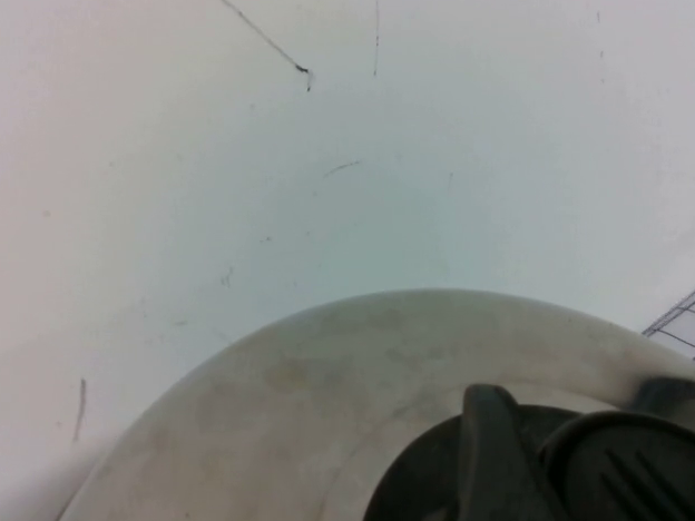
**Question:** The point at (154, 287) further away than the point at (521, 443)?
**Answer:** Yes

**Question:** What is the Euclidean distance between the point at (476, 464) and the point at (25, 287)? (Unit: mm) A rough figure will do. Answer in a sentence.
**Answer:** It comes to 176 millimeters.

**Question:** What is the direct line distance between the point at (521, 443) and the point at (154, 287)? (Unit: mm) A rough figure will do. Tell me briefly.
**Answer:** 179 millimeters or so.

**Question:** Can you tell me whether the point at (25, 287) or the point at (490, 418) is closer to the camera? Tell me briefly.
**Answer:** The point at (490, 418), I think.

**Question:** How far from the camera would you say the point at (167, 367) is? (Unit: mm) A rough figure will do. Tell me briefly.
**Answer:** 259 millimeters from the camera.

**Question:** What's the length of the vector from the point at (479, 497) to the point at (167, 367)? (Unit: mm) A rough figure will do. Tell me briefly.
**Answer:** Around 201 millimeters, point to point.

